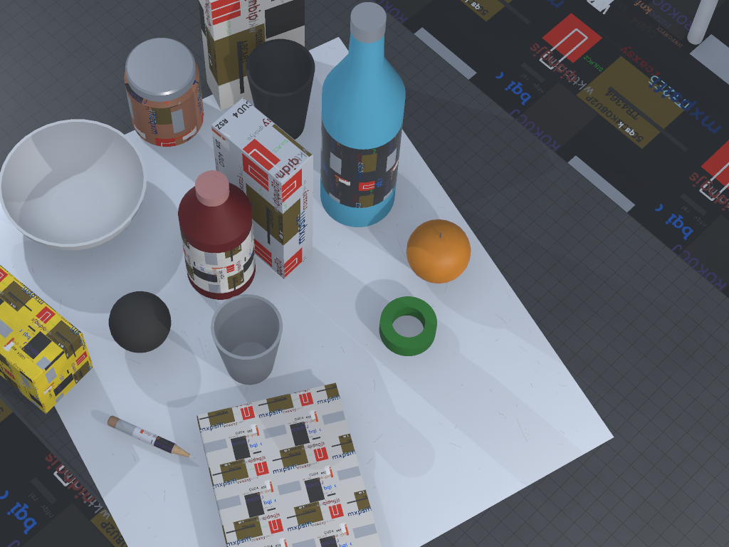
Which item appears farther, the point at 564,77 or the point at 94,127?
the point at 564,77

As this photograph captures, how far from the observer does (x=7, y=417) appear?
2370 mm

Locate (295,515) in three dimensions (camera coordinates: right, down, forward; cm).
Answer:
(-6.3, 21.8, 135.5)

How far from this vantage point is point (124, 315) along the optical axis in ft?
4.583

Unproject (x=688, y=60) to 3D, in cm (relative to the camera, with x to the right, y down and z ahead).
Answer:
(58.7, -38.7, 272.3)

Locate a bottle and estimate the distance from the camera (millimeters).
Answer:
(362,125), 1343 millimeters

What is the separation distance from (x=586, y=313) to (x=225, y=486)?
0.393 meters

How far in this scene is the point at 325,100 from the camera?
4.436 feet

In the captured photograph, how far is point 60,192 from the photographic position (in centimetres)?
151.2

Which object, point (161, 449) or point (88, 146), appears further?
point (88, 146)

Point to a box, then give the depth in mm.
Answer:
[268,183], 1334 mm

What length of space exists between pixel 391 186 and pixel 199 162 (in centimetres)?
20.9

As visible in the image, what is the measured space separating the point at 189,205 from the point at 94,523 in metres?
1.066

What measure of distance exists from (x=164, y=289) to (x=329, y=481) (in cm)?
26.0

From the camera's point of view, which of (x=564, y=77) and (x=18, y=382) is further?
(x=564, y=77)

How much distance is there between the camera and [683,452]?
4.642 feet

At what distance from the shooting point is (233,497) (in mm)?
1361

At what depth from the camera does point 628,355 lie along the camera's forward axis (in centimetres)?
145.8

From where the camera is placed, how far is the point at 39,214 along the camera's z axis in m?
1.498
